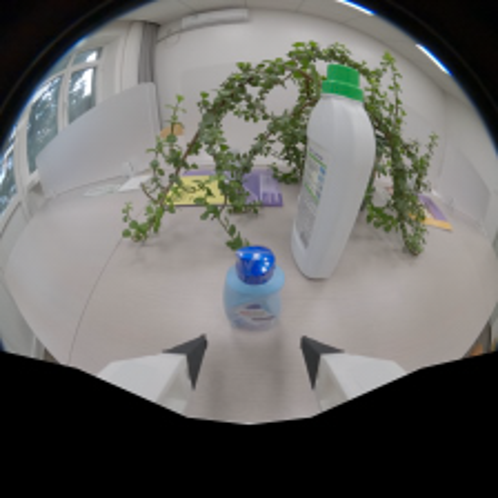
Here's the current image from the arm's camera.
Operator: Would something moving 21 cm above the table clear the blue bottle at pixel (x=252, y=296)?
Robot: yes
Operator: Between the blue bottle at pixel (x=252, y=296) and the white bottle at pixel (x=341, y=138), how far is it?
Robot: 14.6 cm
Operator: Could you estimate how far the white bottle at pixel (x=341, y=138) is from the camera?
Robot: 12.5 cm
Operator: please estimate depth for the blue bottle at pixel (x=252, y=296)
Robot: 14.4 cm
